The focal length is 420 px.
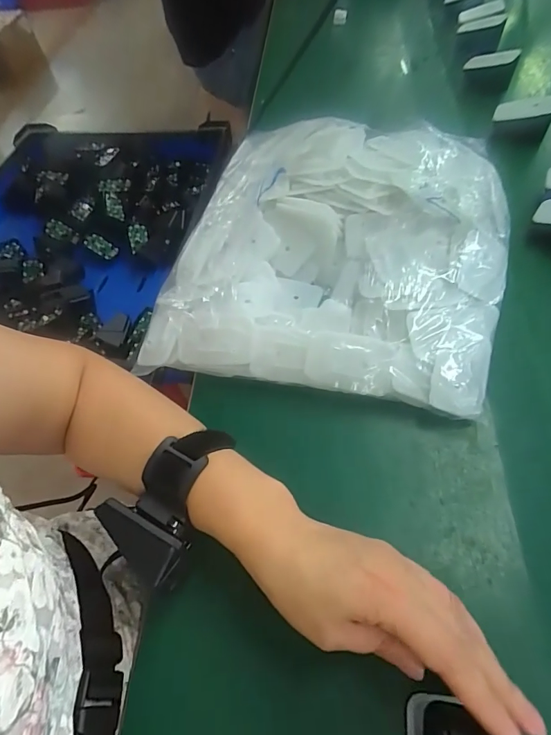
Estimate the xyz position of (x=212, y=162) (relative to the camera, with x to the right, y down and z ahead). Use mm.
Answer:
(-120, -392, 798)

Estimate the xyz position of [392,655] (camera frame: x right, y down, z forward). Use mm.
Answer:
(63, 156, 226)

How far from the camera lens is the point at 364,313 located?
0.356 m

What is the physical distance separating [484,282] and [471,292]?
1.6 centimetres

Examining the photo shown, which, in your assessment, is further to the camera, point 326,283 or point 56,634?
point 326,283

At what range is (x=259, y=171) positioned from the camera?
418mm

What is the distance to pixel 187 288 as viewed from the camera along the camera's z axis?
14.76 inches

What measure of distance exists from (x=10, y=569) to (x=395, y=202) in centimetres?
39.2

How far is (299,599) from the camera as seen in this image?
216 mm

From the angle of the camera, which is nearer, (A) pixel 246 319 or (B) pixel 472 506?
(B) pixel 472 506

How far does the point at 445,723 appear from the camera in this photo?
0.219 metres

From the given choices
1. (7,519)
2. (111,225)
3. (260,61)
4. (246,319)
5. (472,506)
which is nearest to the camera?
(7,519)

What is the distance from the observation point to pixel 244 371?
13.89 inches

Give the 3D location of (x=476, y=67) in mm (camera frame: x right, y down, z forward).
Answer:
(267, -398, 554)

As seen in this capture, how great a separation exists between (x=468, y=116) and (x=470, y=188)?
37.9 centimetres

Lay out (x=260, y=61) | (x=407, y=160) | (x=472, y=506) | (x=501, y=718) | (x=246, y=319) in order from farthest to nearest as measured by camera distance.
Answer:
1. (x=260, y=61)
2. (x=407, y=160)
3. (x=246, y=319)
4. (x=472, y=506)
5. (x=501, y=718)

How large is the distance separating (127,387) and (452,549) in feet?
0.819

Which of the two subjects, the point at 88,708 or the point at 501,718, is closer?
the point at 501,718

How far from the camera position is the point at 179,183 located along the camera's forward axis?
0.792 metres

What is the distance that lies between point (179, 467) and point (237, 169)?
0.325 m

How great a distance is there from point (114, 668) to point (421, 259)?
37.8 centimetres

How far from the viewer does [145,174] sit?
82.0cm

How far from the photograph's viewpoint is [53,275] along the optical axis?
0.676 metres
